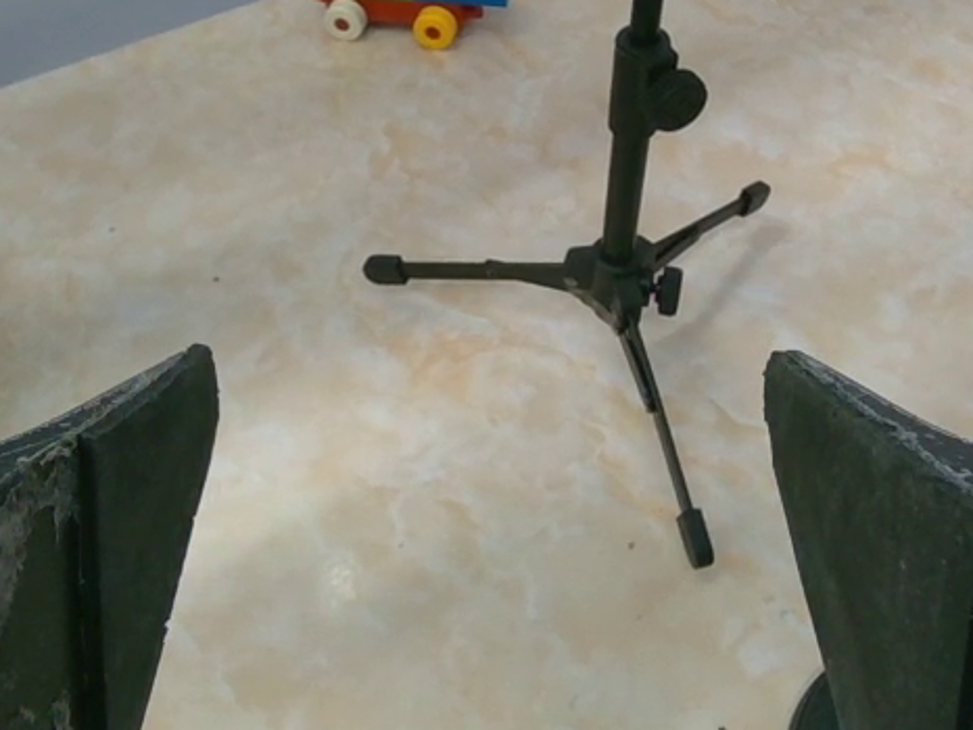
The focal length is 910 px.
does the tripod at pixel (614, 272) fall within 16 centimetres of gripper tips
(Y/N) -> N
